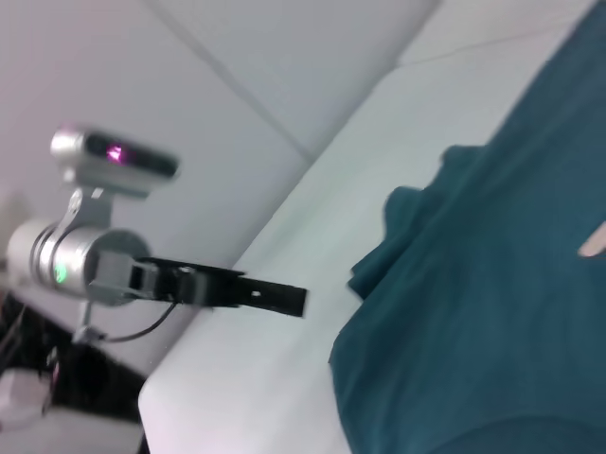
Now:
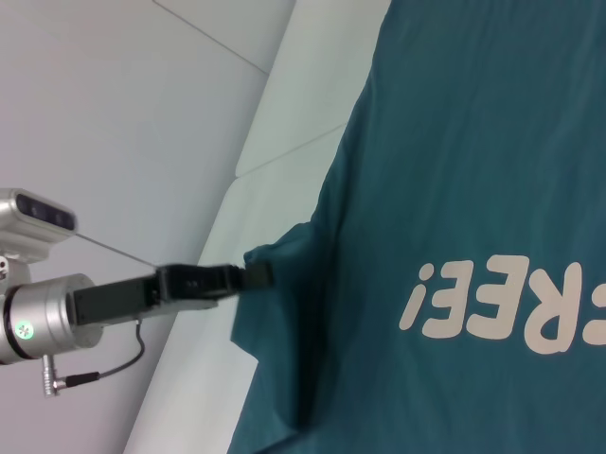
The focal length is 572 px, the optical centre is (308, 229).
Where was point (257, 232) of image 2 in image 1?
[406, 125]
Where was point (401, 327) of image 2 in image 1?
[580, 251]
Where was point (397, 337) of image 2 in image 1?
[571, 259]
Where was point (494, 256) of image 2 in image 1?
out of view
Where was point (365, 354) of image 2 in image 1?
[521, 268]
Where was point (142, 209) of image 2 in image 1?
[290, 74]
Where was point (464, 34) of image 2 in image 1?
out of view
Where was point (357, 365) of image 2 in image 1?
[508, 277]
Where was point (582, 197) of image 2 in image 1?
out of view
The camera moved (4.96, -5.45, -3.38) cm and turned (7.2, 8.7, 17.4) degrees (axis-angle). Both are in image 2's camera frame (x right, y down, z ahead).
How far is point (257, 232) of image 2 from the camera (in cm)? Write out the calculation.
Same point in image 1: (406, 125)
Lens distortion: small
Corrected for the turn = (406, 125) rotated by (-7.2, -8.7, -17.4) degrees = (295, 187)
Disparity in y = 187 - 232 = -45 px
Pixels from centre = 187 - 229 = -42 px
Depth = (focal length * move down - pixels from centre * move ahead) / disparity = (572 * (-5.45) - (-42) * (-3.38)) / (-45) = (-3117.4 - 141.96) / (-45) = -3259.36 / (-45) = 72.4 cm
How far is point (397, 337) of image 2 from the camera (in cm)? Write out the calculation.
Same point in image 1: (571, 259)
Lens distortion: small
Corrected for the turn = (571, 259) rotated by (-7.2, -8.7, -17.4) degrees = (482, 263)
Disparity in x = 482 - 397 = 85 px
Pixels from centre = 482 - 308 = 174 px
Depth = (focal length * move right - pixels from centre * move ahead) / disparity = (572 * 4.96 - 174 * (-3.38)) / 85 = (2837.12 - (-588.12)) / 85 = 3425.24 / 85 = 40.3 cm
